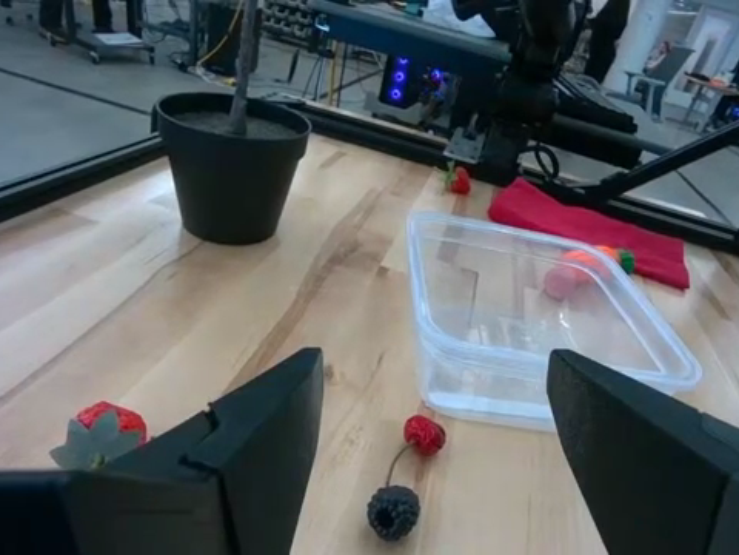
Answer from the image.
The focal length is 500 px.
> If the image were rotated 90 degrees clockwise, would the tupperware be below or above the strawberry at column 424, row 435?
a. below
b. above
a
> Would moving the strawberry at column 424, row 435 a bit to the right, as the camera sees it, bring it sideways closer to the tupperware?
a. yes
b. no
a
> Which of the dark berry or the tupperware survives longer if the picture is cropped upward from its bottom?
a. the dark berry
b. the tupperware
b
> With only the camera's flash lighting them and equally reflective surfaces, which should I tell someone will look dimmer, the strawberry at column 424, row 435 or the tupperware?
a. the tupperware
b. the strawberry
a
